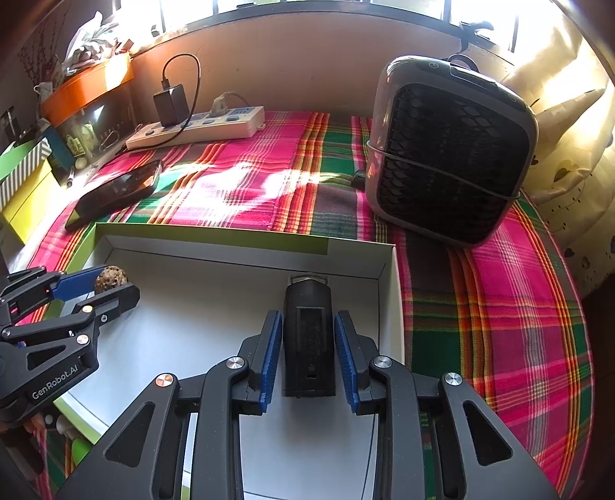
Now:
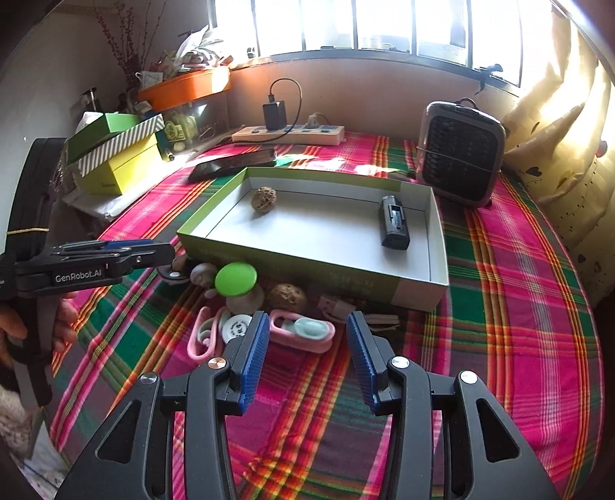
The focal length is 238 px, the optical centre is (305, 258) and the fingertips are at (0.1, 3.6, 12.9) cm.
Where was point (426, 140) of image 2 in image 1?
[386, 132]
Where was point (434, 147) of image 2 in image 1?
[402, 148]
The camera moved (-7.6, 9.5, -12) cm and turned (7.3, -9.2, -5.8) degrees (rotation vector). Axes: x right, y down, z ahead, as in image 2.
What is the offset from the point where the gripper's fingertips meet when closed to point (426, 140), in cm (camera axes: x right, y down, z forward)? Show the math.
Match in image 1: (386, 132)
Lens distortion: too large to triangulate
Estimated depth ≈ 24.7 cm
Right of the camera ≈ 15.4 cm
Down from the camera ≈ -15.1 cm
Offset = (right, down, depth) - fingertips = (15.4, -15.1, 24.7) - (0.1, 3.6, 12.9) = (15.3, -18.7, 11.8) cm
Is that point where the fingertips would close? no
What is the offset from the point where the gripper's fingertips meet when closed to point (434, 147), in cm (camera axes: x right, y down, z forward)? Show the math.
Match in image 1: (402, 148)
Lens distortion: too large to triangulate
Estimated depth ≈ 24.4 cm
Right of the camera ≈ 16.3 cm
Down from the camera ≈ -13.9 cm
Offset = (right, down, depth) - fingertips = (16.3, -13.9, 24.4) - (0.1, 3.6, 12.9) = (16.2, -17.5, 11.5) cm
Is that point where the fingertips would close? no
